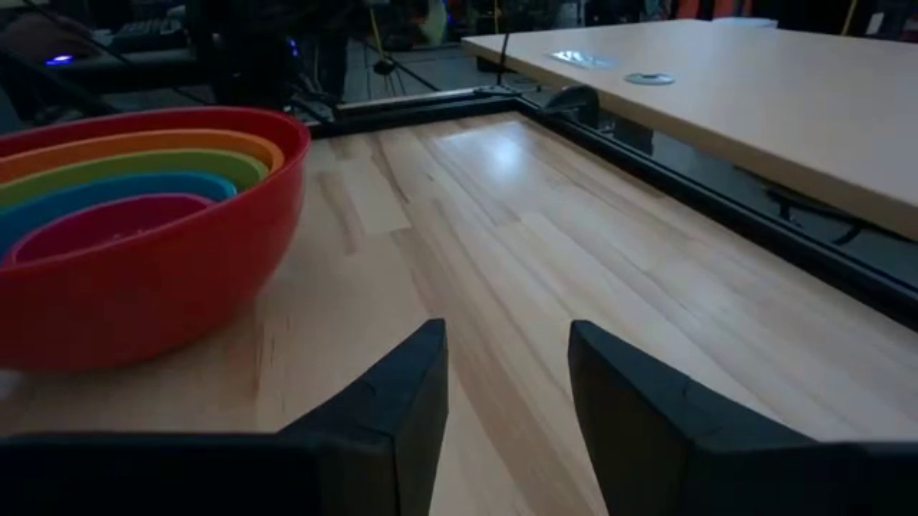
Query: Determine the displacement, expressed in the gripper frame, that brings the fingertips to the orange bowl at x=46, y=158. Use cm. Digits only. Count right and up and forward as positive.
Result: (-32.4, +0.6, +25.5)
Query: How much do the fingers need to go left or right to get in line with the blue bowl at x=23, y=217, in cm? Digits only. Positive means right.
Result: -31.4
Query: how far to the lime green bowl at x=234, y=165 from the fingertips
Use cm. Digits only.
Result: 31.0
Query: Sideways, where's the red bowl at x=109, y=303 compared to the fingertips, in cm? Digits only. Use signs: + is right.
Result: -17.5
Query: Please estimate how far the blue bowl at x=23, y=217 lies ahead of the gripper tips along its pointing axis. Use cm. Digits only.
Result: 21.1
